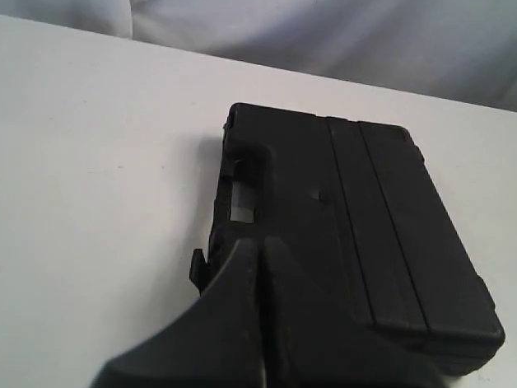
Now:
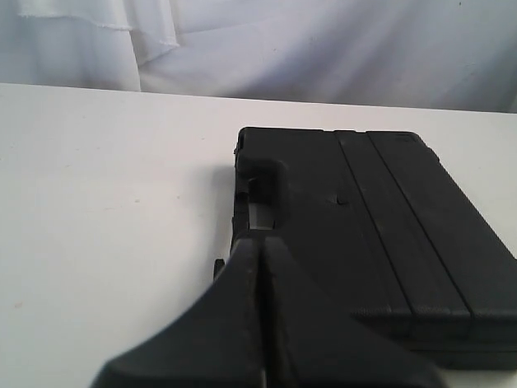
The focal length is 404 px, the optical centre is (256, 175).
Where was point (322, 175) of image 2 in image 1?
[308, 168]
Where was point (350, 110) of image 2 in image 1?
[345, 88]
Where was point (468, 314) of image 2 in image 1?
[424, 328]
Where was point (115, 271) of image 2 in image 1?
[94, 241]
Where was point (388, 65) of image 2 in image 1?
[391, 40]
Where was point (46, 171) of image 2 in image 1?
[28, 123]
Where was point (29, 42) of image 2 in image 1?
out of view
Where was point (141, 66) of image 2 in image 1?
[134, 5]
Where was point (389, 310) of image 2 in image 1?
[353, 319]
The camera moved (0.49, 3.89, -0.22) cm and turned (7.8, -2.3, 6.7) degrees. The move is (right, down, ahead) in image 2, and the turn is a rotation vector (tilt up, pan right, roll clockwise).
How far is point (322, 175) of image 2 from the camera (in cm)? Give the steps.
Match in image 1: (308, 168)
Lens distortion: small
Without the rotation = (308, 168) rotated by (-7.8, 2.3, -6.7) degrees = (327, 216)
Disparity in y = 216 − 175 = 41 px
Pixels from centre = 216 − 175 = 41 px
Depth = (focal length × move down − pixels from centre × move ahead) ÷ disparity = (404 × 3.89 − 41 × (-0.22)) ÷ 41 = (1571.56 − (-9.02)) ÷ 41 = 1580.58 ÷ 41 = 38.6 cm
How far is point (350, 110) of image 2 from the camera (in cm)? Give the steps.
Match in image 1: (345, 88)
Lens distortion: small
Without the rotation = (345, 88) rotated by (-7.8, 2.3, -6.7) degrees = (353, 133)
Disparity in y = 133 − 110 = 23 px
Pixels from centre = 133 − 175 = -42 px
Depth = (focal length × move down − pixels from centre × move ahead) ÷ disparity = (404 × 3.89 − (-42) × (-0.22)) ÷ 23 = (1571.56 − 9.24) ÷ 23 = 1562.32 ÷ 23 = 67.9 cm
